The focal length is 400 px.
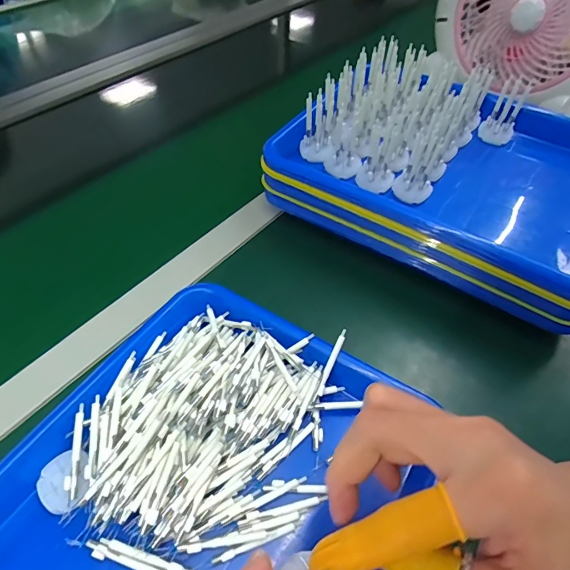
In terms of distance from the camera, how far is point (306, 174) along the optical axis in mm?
385

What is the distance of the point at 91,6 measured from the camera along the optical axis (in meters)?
0.994

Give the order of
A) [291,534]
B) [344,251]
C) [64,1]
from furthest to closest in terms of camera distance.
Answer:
1. [64,1]
2. [344,251]
3. [291,534]

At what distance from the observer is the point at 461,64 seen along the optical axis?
553 mm

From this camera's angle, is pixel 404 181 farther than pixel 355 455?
Yes

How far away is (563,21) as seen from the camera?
47.6 cm

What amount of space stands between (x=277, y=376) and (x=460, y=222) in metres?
0.221

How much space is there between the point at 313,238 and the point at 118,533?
309 mm

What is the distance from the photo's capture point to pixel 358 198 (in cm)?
36.7

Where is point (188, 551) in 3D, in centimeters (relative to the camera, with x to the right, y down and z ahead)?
(-5.7, 15.9, 24.0)

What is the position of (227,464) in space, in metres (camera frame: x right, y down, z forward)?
(-0.039, 0.121, 0.271)

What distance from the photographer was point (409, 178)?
38.3cm

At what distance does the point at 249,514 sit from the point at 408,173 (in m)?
0.317

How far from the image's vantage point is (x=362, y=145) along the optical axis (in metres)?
0.423

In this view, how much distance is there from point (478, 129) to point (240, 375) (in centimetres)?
37.6

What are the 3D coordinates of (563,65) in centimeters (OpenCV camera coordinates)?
(34.9, -27.5, 50.7)

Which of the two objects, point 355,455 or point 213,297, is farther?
point 213,297

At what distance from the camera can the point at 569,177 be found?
16.24 inches

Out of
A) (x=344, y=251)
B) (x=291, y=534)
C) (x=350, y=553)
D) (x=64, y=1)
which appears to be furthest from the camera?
(x=64, y=1)

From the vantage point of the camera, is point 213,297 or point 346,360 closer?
point 346,360

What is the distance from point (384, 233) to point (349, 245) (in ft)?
0.194

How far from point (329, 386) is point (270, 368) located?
4.8 centimetres

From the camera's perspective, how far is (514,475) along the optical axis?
0.150m
